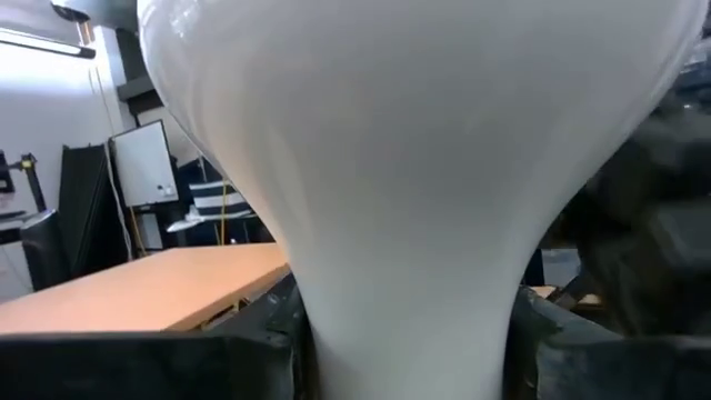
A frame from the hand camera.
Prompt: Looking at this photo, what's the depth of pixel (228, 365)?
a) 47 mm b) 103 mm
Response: a)

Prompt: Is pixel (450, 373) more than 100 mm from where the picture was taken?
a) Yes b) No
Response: b)

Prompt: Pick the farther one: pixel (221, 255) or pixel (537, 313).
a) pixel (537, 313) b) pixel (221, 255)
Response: b)

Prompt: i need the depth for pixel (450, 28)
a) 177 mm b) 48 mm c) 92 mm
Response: b)

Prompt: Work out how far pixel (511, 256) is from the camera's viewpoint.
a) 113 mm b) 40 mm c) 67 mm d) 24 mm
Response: c)

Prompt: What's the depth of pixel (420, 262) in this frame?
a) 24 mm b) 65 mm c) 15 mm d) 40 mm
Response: b)

